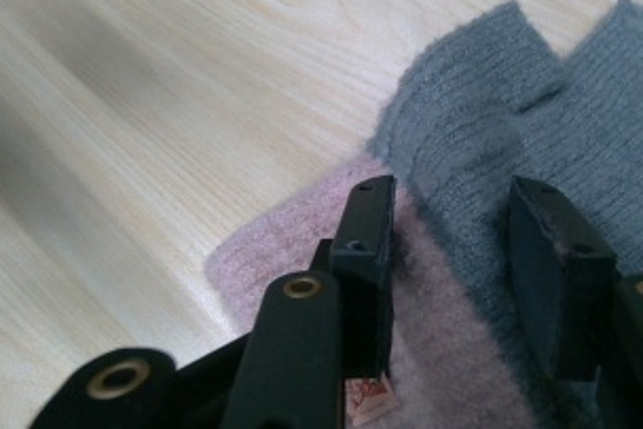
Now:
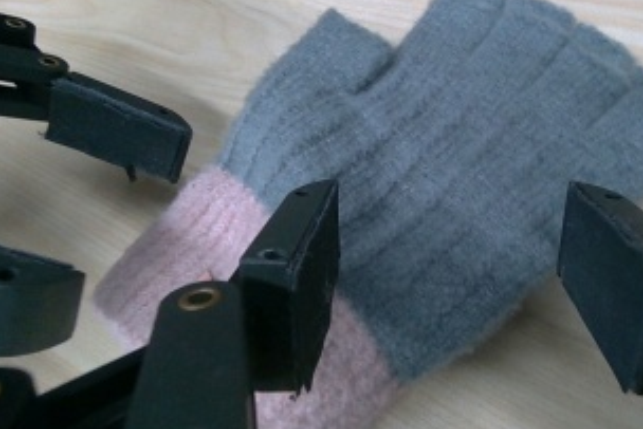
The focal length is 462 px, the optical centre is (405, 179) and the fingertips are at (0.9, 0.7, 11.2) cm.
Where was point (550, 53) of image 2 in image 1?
out of view
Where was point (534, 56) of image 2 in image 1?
out of view
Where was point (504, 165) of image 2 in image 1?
out of view
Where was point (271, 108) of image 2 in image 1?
[436, 101]
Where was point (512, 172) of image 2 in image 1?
out of view
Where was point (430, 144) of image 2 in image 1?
[590, 196]
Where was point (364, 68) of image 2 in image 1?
[533, 89]
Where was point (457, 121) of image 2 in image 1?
[624, 175]
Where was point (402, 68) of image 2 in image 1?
[565, 97]
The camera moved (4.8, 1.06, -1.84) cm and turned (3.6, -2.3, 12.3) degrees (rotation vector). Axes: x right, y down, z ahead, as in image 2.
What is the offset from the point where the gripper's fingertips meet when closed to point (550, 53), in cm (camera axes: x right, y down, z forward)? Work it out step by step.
In image 1: out of view, so can't triangulate
Estimated depth ≈ 14.4 cm
Right of the camera = (x - centre x) * depth / focal length = (550 - 405) * 14.4 / 462 = 4.5 cm
Down from the camera = (y - centre y) * depth / focal length = (53 - 179) * 14.4 / 462 = -3.9 cm
From the fingertips = (right, down, depth) - fingertips = (4.5, -3.9, 14.4) - (0.9, 0.7, 11.2) = (3.6, -4.6, 3.2) cm
Is that point where the fingertips would close? no
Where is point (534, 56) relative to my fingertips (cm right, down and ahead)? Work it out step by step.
In image 1: out of view, so can't triangulate
Estimated depth ≈ 14.5 cm
Right of the camera = (x - centre x) * depth / focal length = (534 - 405) * 14.5 / 462 = 4.0 cm
Down from the camera = (y - centre y) * depth / focal length = (56 - 179) * 14.5 / 462 = -3.9 cm
From the fingertips = (right, down, depth) - fingertips = (4.0, -3.9, 14.5) - (0.9, 0.7, 11.2) = (3.1, -4.6, 3.3) cm
Is that point where the fingertips would close? no
